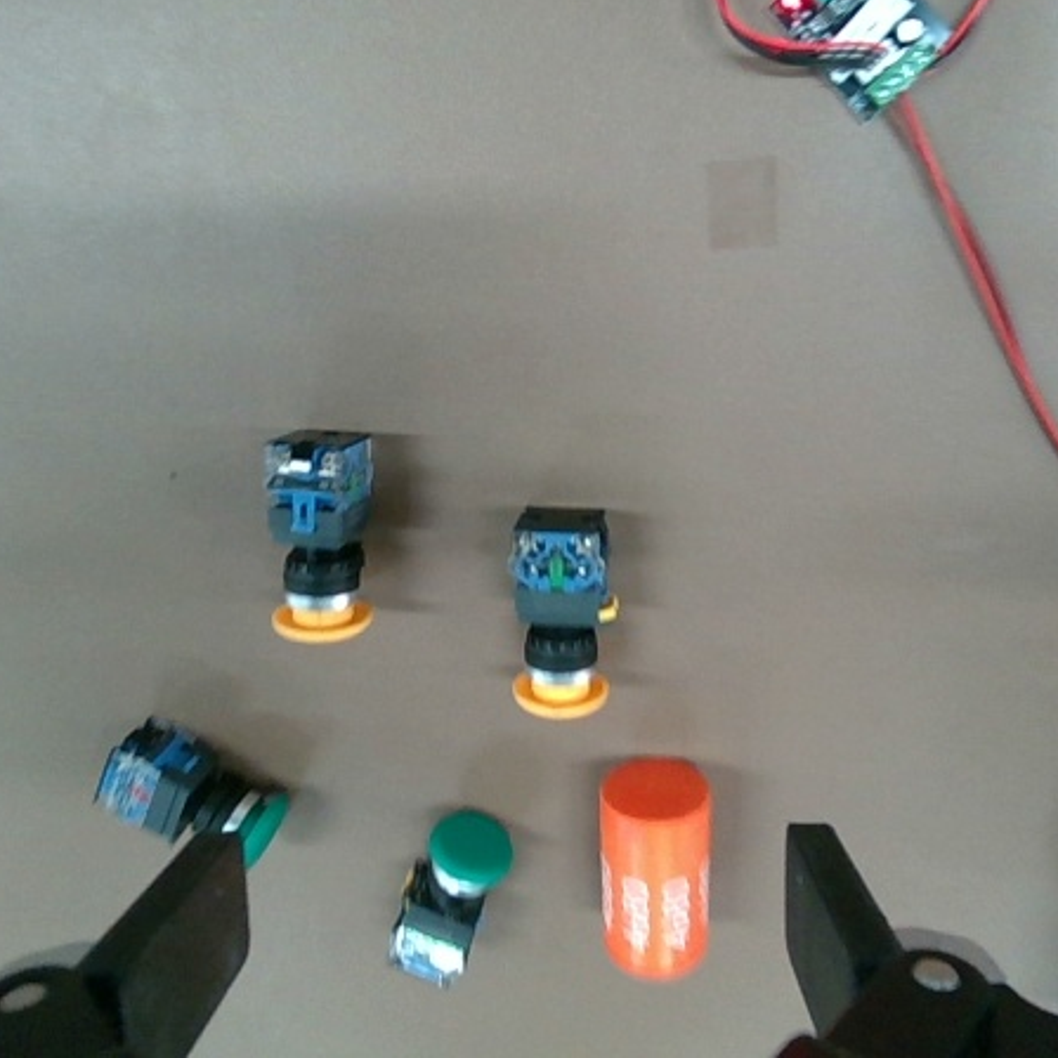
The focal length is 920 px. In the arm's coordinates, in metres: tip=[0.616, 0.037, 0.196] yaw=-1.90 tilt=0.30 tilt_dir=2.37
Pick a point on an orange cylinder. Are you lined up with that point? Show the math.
Orange cylinder: at (657, 799)
Going straight down, the gripper lands at: (621, 471)
Error right in the image ≈ 0.017 m
Error up in the image ≈ -0.134 m
Image right, in the arm's axes = (cos(yaw), sin(yaw)) = (cos(-1.90), sin(-1.90)) = (-0.323, -0.946)
Image up, in the arm's axes = (-sin(yaw), cos(yaw)) = (0.946, -0.323)
Move = error right × image right + error up × image up = 0.017 × (-0.323, -0.946) + (-0.134) × (0.946, -0.323) = (-0.132, 0.027) m
New position = tip + move = (0.616, 0.037) + (-0.132, 0.027) = (0.484, 0.064) m
Length of the move = √((-0.132)² + 0.027²) = 0.135 m
Lined up (within 0.02 m)? 0.135 ≥ 0.02, so no
